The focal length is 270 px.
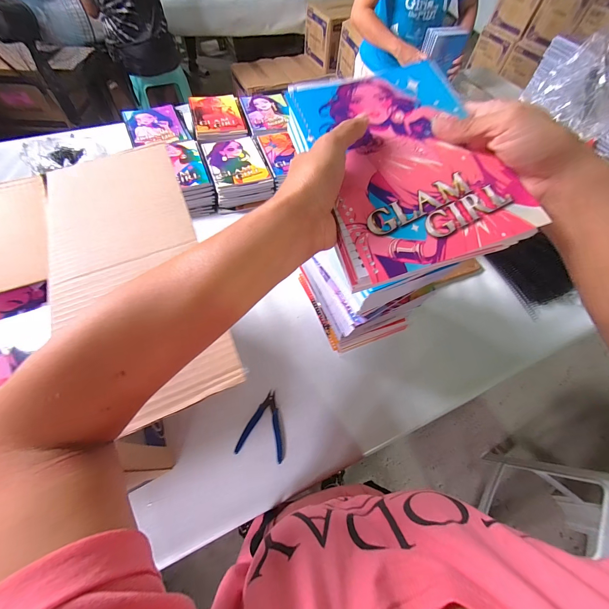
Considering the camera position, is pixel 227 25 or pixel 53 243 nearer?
pixel 53 243

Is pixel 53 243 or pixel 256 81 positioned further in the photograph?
pixel 256 81

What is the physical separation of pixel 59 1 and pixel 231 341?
1.643 meters

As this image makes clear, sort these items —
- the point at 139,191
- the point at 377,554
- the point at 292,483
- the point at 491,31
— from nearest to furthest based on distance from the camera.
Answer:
the point at 377,554 → the point at 139,191 → the point at 292,483 → the point at 491,31

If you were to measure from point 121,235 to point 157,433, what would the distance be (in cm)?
32.0

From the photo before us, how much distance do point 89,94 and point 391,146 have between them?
7.919 ft

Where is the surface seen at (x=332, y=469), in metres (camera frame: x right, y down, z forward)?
(0.051, 0.293, 0.488)

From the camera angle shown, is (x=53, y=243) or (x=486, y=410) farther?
(x=486, y=410)

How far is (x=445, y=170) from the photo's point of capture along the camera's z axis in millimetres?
226

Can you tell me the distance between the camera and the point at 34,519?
4.75 inches

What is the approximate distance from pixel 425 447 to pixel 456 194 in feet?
4.294

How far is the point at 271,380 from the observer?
1.827 feet

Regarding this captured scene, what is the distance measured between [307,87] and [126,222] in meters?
0.272

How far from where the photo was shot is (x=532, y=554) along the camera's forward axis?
183mm

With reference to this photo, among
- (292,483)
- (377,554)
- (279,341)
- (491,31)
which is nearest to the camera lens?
(377,554)

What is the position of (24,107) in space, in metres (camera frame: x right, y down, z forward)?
(-1.388, -0.976, 1.363)

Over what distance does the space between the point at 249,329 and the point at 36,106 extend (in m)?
1.771

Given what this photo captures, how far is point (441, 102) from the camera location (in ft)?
0.825

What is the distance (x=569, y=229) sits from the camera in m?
0.214

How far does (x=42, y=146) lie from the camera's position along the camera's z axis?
645 mm

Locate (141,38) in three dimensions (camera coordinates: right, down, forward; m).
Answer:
(-0.807, -1.315, 1.358)

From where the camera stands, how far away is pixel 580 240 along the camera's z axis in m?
0.212

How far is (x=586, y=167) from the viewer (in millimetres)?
193
